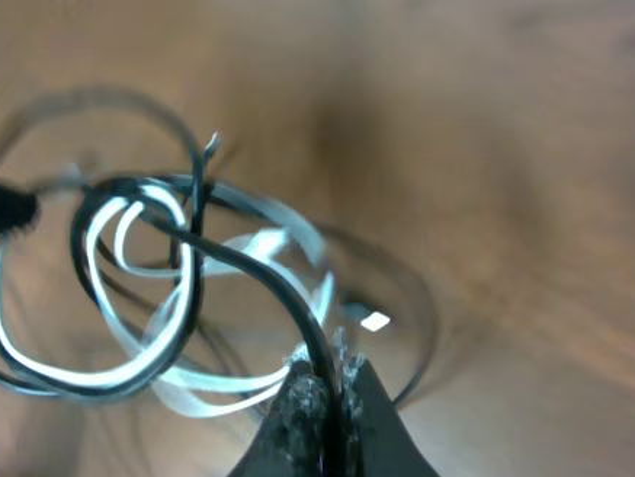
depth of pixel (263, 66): 0.519m
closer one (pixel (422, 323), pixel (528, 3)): Pixel (422, 323)
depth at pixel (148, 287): 0.468m
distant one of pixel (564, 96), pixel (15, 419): Pixel (15, 419)
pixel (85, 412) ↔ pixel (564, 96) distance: 0.504m
